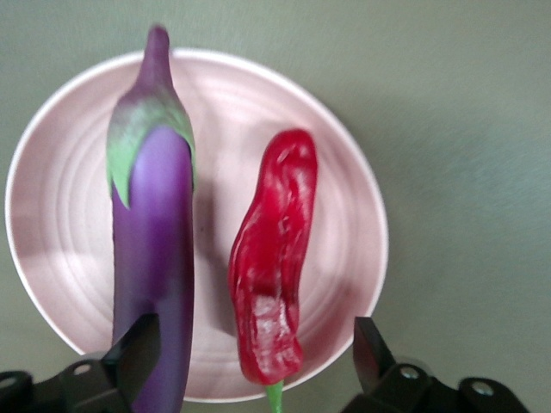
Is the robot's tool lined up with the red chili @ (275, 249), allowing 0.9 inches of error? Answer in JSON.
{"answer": false}
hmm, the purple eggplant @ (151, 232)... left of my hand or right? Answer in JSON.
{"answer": "left"}
